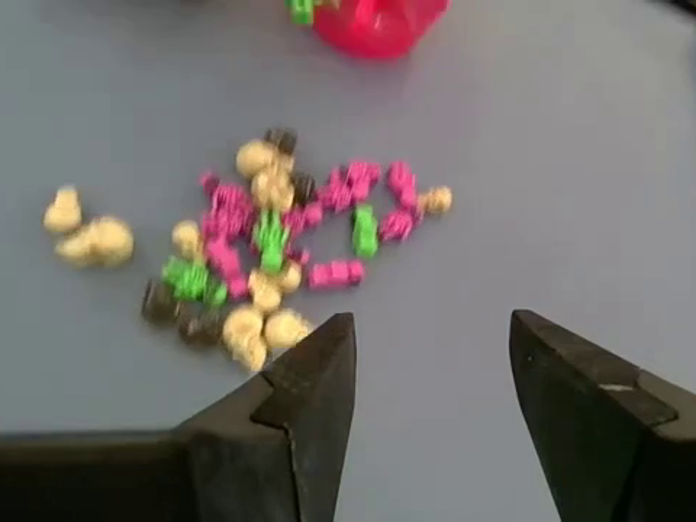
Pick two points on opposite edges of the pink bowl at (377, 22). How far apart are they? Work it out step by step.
Physical span ~ 8.5 cm
Opposite edges: (313, 30), (428, 30)
Span in the image = 428 - 313 = 115 px
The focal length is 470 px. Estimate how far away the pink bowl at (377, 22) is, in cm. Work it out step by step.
Depth = focal length * physical span / span in the image = 470 * 8.5 / 115 = 34.7 cm
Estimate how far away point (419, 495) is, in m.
0.256
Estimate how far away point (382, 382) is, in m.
0.272
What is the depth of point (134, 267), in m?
0.251
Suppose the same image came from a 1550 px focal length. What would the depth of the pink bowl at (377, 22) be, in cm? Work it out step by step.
Depth = focal length * physical span / span in the image = 1550 * 8.5 / 115 = 114.6 cm
